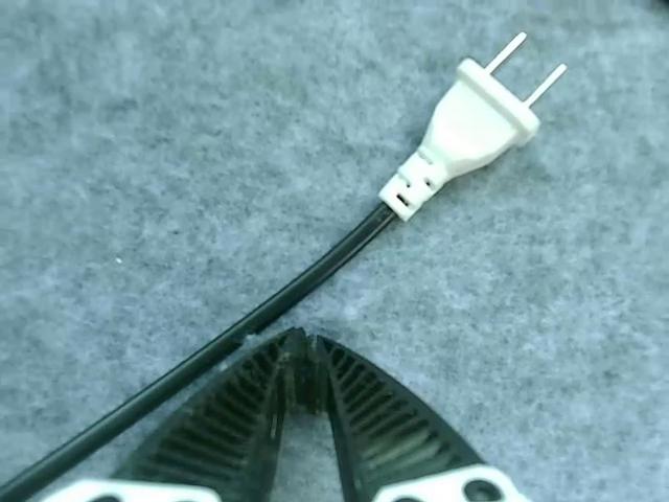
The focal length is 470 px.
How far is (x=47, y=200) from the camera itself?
12.6 centimetres

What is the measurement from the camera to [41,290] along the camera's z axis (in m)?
0.124

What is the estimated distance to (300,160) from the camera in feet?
0.422

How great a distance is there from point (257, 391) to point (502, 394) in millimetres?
67

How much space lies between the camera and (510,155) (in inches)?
5.14

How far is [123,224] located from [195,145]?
0.028 metres

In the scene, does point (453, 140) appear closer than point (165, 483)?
No

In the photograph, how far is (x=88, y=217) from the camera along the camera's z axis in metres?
0.126

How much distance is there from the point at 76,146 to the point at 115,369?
60mm

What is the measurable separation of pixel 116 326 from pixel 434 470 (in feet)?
0.293

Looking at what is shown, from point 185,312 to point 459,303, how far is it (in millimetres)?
73

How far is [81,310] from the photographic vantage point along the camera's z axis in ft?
0.408

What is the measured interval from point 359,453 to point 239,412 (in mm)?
25

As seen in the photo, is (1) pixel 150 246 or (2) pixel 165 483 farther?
(1) pixel 150 246

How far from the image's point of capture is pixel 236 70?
130 mm

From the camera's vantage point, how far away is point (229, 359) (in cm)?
12.4

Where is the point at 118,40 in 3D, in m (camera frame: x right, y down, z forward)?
(-0.063, -0.058, 0.129)

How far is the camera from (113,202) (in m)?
0.127

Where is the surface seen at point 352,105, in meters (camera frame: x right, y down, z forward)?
(0.001, -0.040, 0.130)

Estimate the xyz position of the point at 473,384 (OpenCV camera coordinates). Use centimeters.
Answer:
(3.3, 3.6, 12.7)
